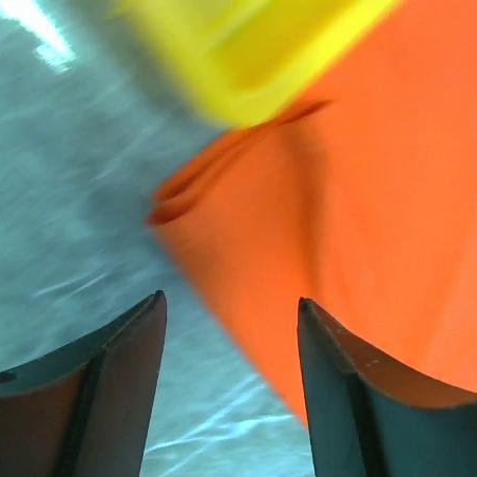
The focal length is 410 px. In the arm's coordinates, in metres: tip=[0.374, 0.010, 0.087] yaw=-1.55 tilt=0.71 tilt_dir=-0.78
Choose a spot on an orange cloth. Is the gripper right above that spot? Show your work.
Orange cloth: pixel (404, 199)
Spot straight below the gripper: (160, 241)
Offset right in the image ~ 0.173 m
Offset up in the image ~ -0.002 m
Image right, in the arm's axes = (cos(yaw), sin(yaw)) = (cos(-1.55), sin(-1.55)) = (0.021, -1.000)
Image up, in the arm's axes = (-sin(yaw), cos(yaw)) = (1.000, 0.021)
Move = offset right * image right + offset up * image up = 0.173 * (0.021, -1.000) + (-0.002) * (1.000, 0.021) = (0.002, -0.173) m
New position = tip + move = (0.374, 0.010) + (0.002, -0.173) = (0.376, -0.163) m
Length of the move = sqrt(0.002**2 + (-0.173)**2) = 0.173 m
Lined up (within 0.02 m)? 0.173 >= 0.02, so no
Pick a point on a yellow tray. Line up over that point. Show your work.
Yellow tray: pixel (243, 57)
Spot straight below the gripper: (160, 241)
Offset right in the image ~ 0.023 m
Offset up in the image ~ 0.082 m
Image right, in the arm's axes = (cos(yaw), sin(yaw)) = (cos(-1.55), sin(-1.55)) = (0.021, -1.000)
Image up, in the arm's axes = (-sin(yaw), cos(yaw)) = (1.000, 0.021)
Move = offset right * image right + offset up * image up = 0.023 * (0.021, -1.000) + 0.082 * (1.000, 0.021) = (0.082, -0.021) m
New position = tip + move = (0.374, 0.010) + (0.082, -0.021) = (0.456, -0.011) m
Length of the move = sqrt(0.082**2 + (-0.021)**2) = 0.085 m
Lined up before the move (within 0.02 m)? 0.085 >= 0.02, so no
